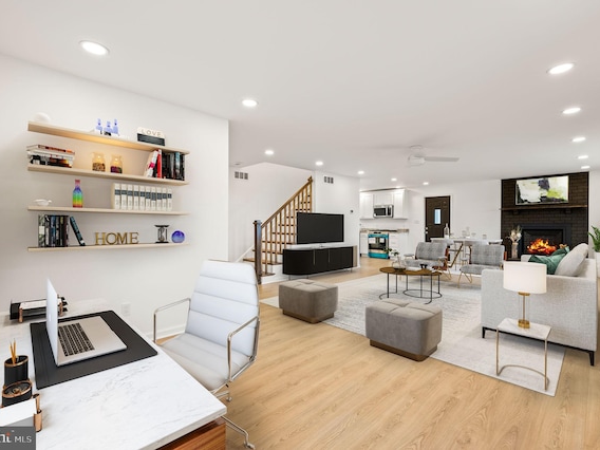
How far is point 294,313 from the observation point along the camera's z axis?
163 inches

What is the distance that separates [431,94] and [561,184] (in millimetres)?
7378

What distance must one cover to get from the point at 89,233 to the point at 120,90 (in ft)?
4.64

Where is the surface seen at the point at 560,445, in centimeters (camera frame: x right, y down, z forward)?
(151, 128, 179)

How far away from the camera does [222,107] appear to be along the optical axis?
136 inches

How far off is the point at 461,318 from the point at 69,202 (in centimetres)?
463

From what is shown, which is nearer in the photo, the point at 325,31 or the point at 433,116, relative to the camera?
the point at 325,31

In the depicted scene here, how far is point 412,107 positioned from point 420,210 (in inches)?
312

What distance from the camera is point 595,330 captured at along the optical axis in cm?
275

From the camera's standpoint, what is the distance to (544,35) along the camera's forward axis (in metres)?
2.10

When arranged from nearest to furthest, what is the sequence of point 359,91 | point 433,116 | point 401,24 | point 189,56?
point 401,24, point 189,56, point 359,91, point 433,116

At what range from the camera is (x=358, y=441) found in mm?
1833

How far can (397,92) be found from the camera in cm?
305

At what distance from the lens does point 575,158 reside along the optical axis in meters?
6.07

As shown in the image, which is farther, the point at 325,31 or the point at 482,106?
the point at 482,106

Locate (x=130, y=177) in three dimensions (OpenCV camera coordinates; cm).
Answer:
(-157, -43, 287)

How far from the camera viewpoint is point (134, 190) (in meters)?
2.94

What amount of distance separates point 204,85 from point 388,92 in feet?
5.84

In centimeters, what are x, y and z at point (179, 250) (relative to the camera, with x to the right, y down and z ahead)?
(-134, 29, 345)

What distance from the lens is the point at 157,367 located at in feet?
3.75

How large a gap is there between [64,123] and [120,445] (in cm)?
292

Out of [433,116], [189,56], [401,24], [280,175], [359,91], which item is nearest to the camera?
[401,24]

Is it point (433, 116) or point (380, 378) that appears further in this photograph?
point (433, 116)
